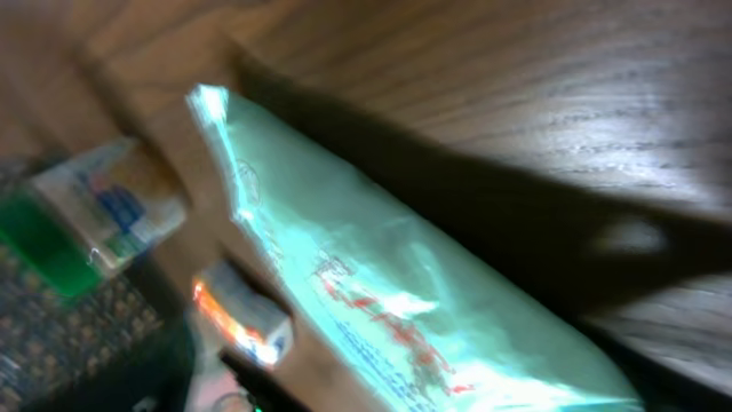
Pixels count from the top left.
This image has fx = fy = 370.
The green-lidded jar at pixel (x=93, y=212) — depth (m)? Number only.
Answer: 0.201
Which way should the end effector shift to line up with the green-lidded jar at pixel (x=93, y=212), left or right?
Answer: left
